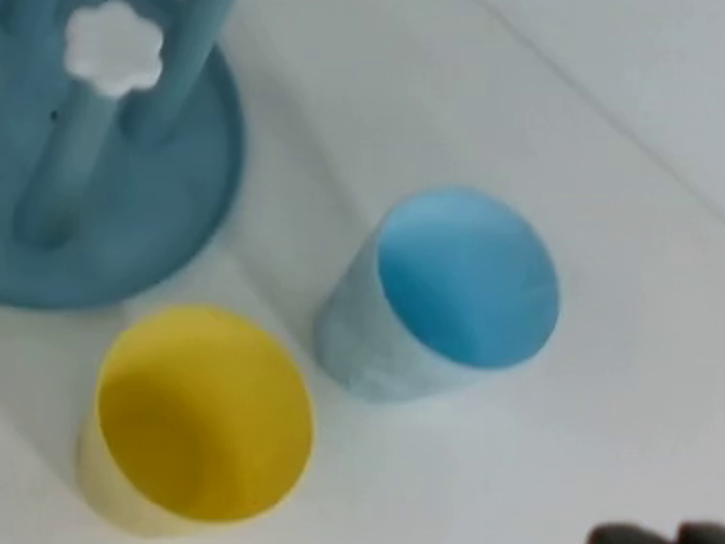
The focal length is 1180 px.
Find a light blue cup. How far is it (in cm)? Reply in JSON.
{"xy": [446, 302], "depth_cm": 49.5}
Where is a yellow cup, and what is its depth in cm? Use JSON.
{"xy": [198, 435], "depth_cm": 46.2}
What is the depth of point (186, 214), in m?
0.52
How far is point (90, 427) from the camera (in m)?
0.40
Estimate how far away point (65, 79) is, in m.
0.52
